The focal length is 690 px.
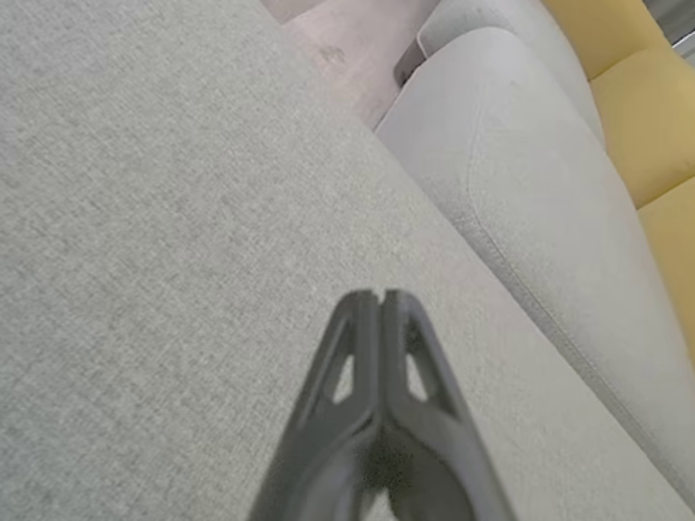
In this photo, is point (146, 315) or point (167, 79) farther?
point (167, 79)

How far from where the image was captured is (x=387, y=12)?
2.142 metres

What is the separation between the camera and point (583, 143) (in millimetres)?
1246

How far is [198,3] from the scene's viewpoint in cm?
33.8

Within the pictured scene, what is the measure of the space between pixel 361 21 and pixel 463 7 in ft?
0.950

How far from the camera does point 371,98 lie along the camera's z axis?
5.327ft

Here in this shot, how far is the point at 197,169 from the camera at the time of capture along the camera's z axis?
252 millimetres

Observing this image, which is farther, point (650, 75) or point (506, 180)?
point (650, 75)

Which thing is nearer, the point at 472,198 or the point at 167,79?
the point at 167,79

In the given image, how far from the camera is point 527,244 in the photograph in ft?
2.226

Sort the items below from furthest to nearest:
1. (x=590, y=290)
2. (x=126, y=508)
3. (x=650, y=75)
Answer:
(x=650, y=75), (x=590, y=290), (x=126, y=508)

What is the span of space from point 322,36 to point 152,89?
1.404 meters

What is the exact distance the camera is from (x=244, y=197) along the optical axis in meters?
0.265

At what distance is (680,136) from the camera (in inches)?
71.07

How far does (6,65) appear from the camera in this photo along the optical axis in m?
0.209

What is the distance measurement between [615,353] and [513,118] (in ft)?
1.253

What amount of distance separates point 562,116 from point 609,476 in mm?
951

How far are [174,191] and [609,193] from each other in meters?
1.085

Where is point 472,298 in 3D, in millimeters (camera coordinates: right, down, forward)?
(71, 21, 393)

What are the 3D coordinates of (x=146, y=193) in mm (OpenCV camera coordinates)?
(-64, -22, 224)

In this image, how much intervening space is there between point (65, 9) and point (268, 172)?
0.095 m

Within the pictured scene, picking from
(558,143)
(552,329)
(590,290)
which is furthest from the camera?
(558,143)

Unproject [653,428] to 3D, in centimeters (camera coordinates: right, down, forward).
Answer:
(31.8, 17.5, 70.6)
